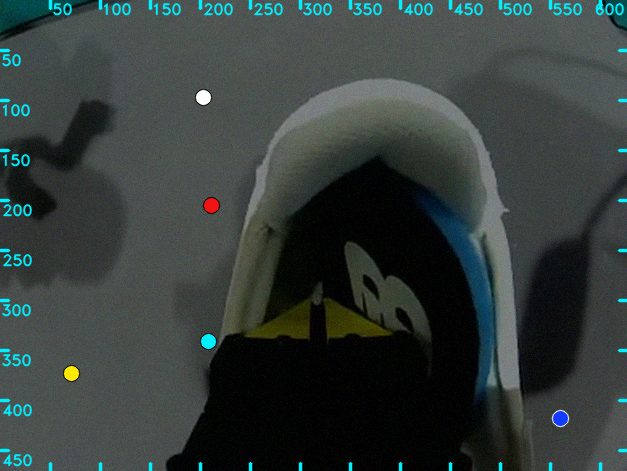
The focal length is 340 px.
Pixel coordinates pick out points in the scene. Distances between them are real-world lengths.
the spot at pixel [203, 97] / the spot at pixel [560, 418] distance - 298 millimetres
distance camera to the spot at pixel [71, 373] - 173 millimetres
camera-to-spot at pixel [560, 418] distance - 150 millimetres
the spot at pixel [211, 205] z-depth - 177 millimetres
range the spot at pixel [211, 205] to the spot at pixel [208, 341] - 73 millimetres
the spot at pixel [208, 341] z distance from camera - 170 millimetres
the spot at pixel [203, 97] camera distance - 184 millimetres
